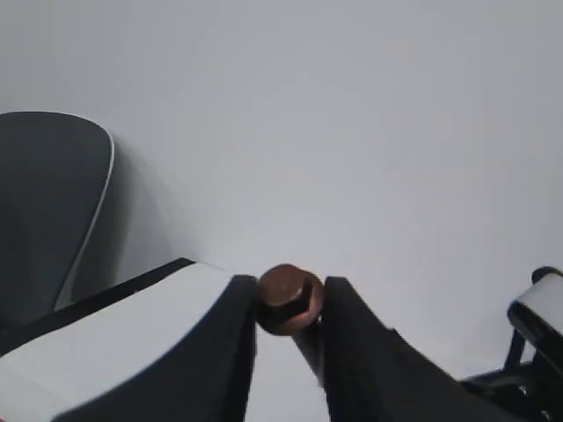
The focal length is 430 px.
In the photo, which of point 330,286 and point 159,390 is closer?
point 159,390

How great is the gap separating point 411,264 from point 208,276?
37.0 cm

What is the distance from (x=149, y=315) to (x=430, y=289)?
1.400ft

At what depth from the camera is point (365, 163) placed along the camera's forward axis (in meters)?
0.66

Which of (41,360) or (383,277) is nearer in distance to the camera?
(41,360)

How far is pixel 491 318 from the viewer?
2.019 ft

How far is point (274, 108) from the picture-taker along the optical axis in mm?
713

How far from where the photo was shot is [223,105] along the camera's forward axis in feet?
2.51

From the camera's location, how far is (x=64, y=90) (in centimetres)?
96.5

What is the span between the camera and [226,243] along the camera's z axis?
0.83 metres

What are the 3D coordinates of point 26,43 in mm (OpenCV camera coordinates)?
(-583, -340, 1002)

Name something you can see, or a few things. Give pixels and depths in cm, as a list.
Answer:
- bolt [289,301]: 11.2 cm

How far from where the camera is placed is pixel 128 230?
962mm

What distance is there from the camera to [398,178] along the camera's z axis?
63.5 cm

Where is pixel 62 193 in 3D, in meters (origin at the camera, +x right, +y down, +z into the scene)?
(-0.439, 0.003, 0.878)

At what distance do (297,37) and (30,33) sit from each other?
0.69 m

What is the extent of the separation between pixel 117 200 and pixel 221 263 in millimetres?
292

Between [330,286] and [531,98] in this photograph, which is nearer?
[330,286]
